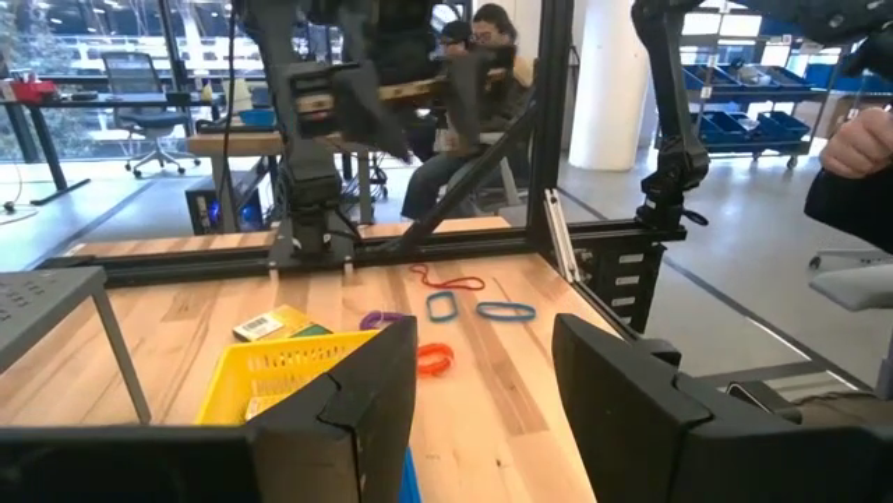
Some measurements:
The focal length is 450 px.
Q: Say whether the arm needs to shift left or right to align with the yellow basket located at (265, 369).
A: Confirmed: left.
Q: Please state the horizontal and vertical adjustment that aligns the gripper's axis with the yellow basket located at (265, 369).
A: Move the gripper 18.0 cm left and 18.4 cm down.
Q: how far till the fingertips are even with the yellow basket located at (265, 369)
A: Looks like 25.7 cm.
